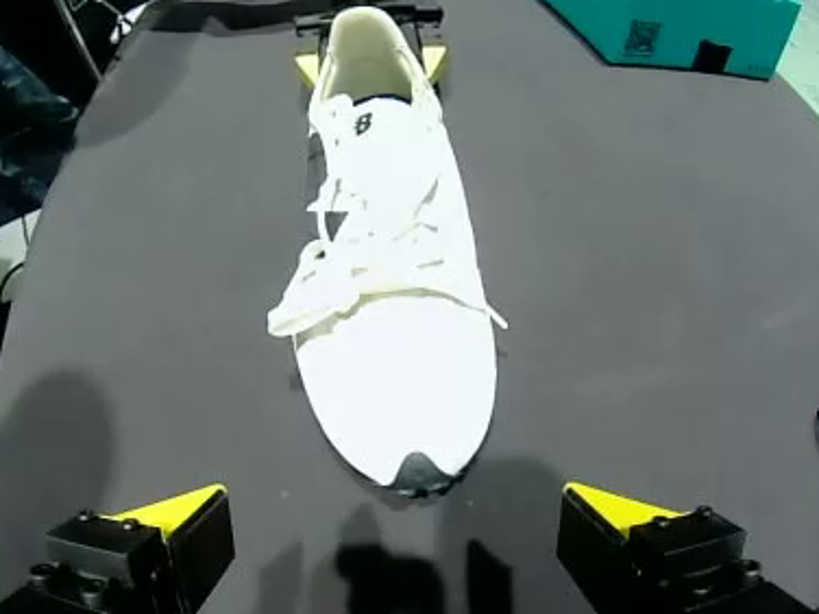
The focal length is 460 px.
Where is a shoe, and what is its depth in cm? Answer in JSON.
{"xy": [382, 312], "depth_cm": 20.8}
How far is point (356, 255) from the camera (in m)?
0.21
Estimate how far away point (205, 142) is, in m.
0.38
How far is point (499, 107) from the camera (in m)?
0.37
